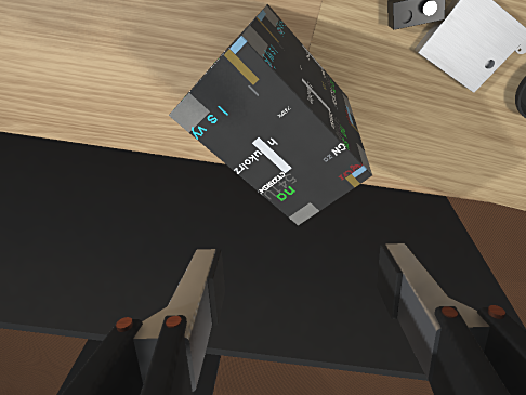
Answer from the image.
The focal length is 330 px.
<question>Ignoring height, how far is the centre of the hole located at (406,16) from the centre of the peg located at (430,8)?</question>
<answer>26 millimeters</answer>
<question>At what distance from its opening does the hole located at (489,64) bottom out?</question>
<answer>11 millimeters</answer>
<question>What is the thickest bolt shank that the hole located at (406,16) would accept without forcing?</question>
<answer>16 millimeters</answer>
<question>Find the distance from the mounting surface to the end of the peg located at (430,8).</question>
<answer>10 millimeters</answer>
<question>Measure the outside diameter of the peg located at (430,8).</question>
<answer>16 millimeters</answer>
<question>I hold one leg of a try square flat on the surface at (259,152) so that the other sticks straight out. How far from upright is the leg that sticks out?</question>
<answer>0°</answer>
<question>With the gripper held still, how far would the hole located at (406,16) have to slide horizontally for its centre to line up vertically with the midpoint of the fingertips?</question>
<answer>141 millimeters</answer>
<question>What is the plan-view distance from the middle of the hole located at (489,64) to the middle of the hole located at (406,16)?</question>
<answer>143 millimeters</answer>
